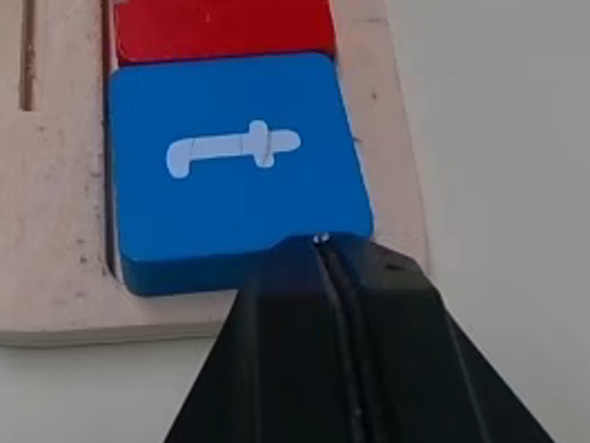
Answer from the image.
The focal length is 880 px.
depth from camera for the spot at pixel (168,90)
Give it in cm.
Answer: 11.6 cm
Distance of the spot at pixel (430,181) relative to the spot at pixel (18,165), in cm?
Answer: 5.9 cm
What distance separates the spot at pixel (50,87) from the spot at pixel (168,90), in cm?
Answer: 2.0 cm
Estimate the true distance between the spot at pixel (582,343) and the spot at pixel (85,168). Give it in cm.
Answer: 7.2 cm
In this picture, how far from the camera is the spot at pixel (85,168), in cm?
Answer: 12.0 cm
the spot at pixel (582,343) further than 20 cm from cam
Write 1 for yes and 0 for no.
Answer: 0
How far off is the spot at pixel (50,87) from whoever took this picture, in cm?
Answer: 12.4 cm
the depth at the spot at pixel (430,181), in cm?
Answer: 13.0 cm
